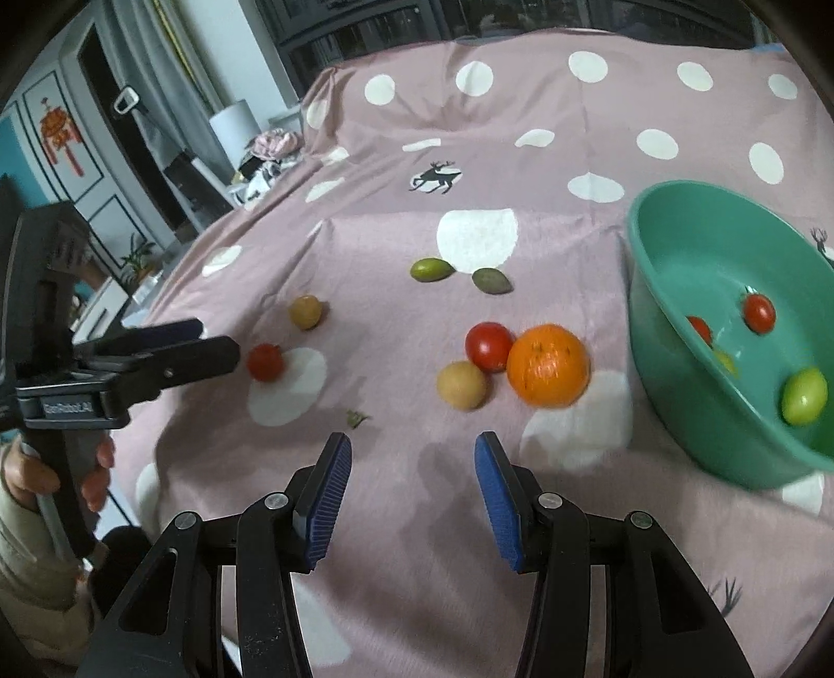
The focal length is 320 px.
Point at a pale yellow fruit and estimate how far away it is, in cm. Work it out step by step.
Position in the image: (462, 385)
Opposite edges: (442, 369), (483, 403)
Size in the image = √((483 - 442)² + (403 - 369)²) = 53 px
True size ≈ 2.9 cm
Depth = focal length · true size / size in the image = 320 · 2.9 / 53 = 17.5 cm
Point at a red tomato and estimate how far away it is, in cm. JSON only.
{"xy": [489, 346], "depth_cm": 17.7}
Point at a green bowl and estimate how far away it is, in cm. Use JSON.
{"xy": [673, 334], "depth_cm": 9.5}
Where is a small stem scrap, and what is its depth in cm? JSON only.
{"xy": [356, 418], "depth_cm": 19.6}
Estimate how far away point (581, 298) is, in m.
0.18
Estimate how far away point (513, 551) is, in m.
0.07
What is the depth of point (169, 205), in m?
1.72
